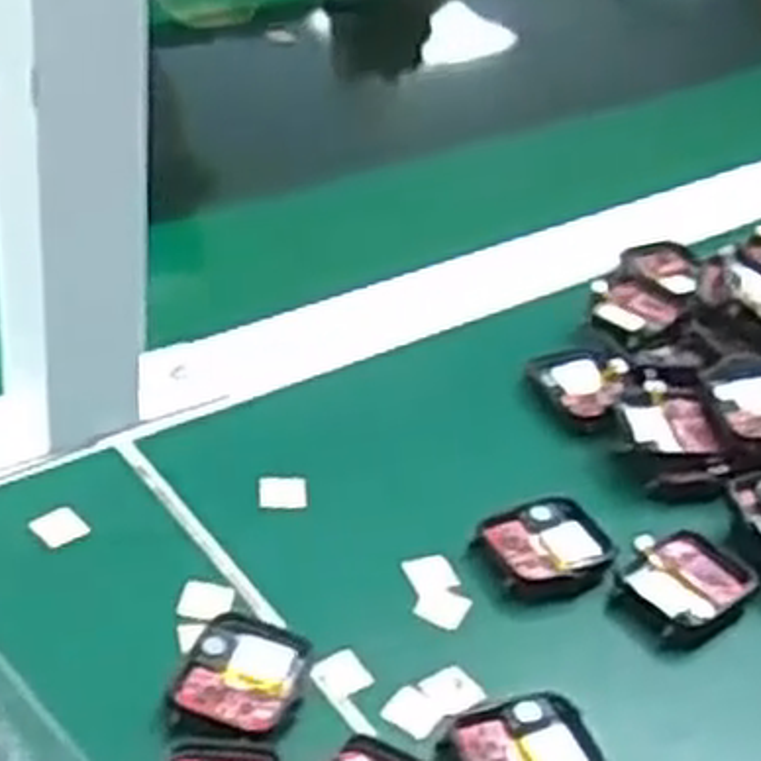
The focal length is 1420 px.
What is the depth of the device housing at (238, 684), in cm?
44.3
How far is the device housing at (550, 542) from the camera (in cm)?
50.2
